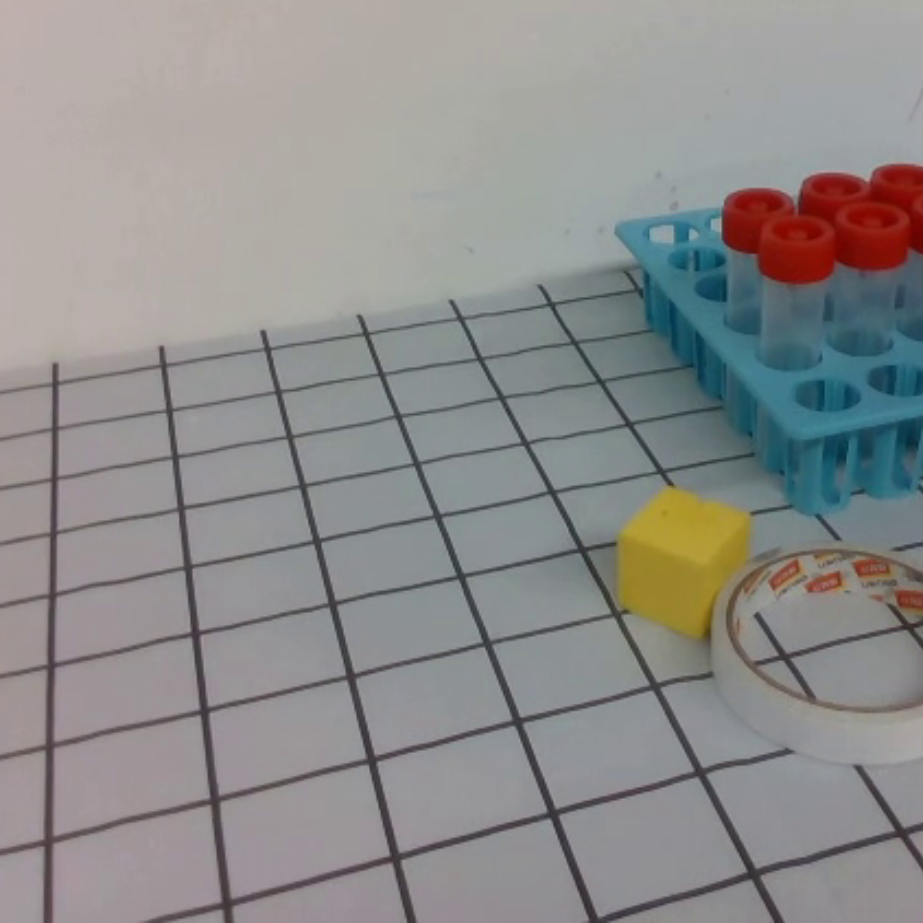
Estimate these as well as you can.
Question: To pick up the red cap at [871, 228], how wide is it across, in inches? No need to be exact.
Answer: 1 in

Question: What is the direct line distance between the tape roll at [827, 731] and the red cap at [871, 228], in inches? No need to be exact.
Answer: 8 in

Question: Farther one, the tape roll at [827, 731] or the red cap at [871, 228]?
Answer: The red cap

